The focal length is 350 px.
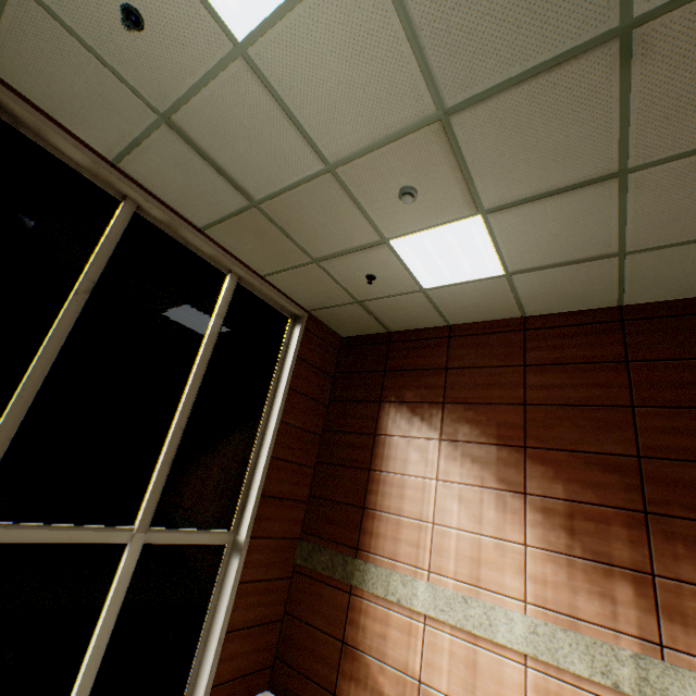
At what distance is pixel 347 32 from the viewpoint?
2092mm

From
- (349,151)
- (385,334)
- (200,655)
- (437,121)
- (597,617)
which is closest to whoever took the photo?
(437,121)

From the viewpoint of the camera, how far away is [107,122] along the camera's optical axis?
3004mm

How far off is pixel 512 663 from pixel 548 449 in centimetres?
205

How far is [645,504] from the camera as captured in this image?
3.23m

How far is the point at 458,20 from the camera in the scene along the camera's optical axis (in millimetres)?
1946

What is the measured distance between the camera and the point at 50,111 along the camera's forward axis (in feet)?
9.87

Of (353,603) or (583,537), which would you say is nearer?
(583,537)

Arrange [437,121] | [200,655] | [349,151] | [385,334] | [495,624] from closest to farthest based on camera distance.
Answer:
[437,121]
[349,151]
[495,624]
[200,655]
[385,334]

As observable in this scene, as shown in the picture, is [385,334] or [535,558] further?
[385,334]

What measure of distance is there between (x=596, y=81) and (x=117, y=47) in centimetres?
314

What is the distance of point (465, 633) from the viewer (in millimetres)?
3582

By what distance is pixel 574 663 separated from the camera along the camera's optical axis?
10.00ft

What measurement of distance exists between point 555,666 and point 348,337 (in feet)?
15.6

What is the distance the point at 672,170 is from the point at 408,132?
1903mm

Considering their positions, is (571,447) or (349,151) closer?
(349,151)

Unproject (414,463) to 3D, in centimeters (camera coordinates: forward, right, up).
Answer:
(462, 89, -154)

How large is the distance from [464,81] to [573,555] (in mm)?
4135

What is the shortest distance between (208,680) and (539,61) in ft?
20.4

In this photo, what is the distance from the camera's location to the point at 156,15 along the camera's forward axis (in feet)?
7.22

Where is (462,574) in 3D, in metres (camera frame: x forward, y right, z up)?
(3.81, 1.26, -2.48)

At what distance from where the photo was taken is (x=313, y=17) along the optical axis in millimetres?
2059

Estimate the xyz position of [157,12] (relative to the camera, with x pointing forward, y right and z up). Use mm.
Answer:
(2184, -1198, 2105)
